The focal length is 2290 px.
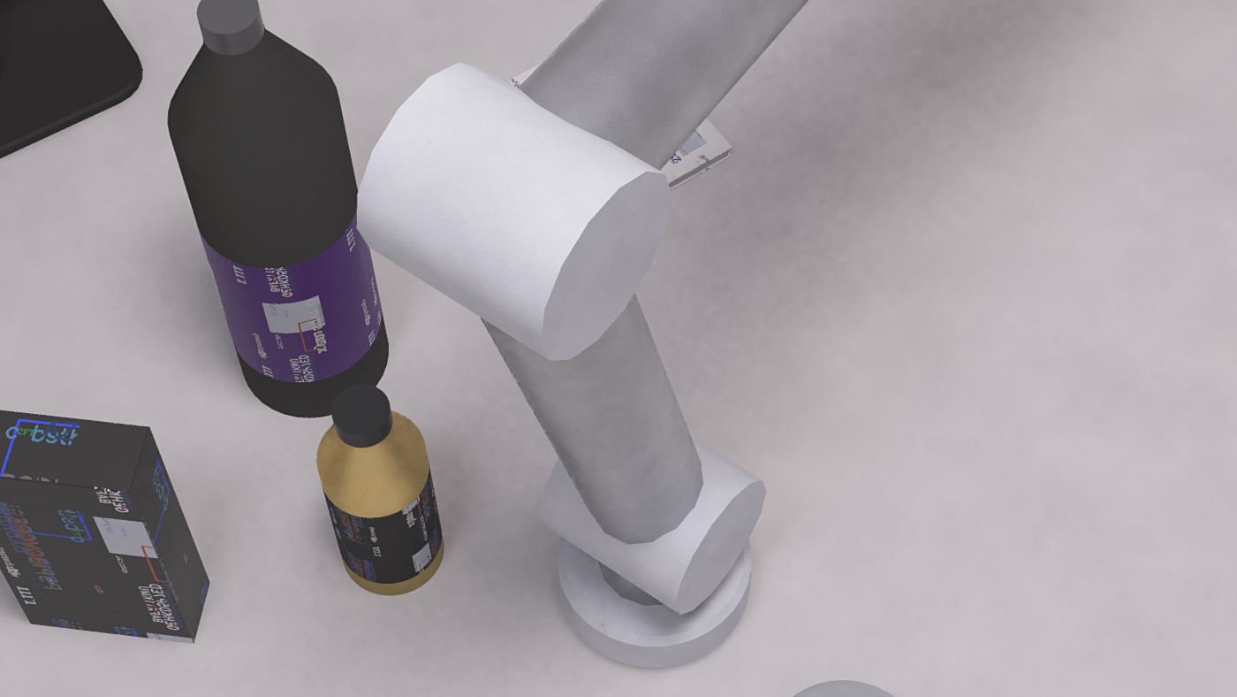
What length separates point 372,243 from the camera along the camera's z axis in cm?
87.0

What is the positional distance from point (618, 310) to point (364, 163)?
1.929 ft

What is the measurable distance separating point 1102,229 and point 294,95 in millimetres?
529

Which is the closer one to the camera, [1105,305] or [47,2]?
[1105,305]

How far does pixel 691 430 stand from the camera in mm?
1330

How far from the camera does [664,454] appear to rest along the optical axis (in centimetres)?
106.8

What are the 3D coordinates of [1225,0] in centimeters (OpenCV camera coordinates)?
(39.6, -22.7, 149.3)

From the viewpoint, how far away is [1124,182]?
1.417 meters

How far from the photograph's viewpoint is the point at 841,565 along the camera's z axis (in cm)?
128.1

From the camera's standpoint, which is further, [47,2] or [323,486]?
[47,2]

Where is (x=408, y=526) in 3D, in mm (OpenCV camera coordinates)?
(-112, 95, 1219)

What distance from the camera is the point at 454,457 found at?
1.323 m

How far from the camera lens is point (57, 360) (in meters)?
1.365

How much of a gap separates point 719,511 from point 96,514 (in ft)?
1.022

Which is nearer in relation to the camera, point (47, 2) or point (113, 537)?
point (113, 537)

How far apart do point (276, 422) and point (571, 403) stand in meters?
0.410

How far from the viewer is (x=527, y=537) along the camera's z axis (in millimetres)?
1295
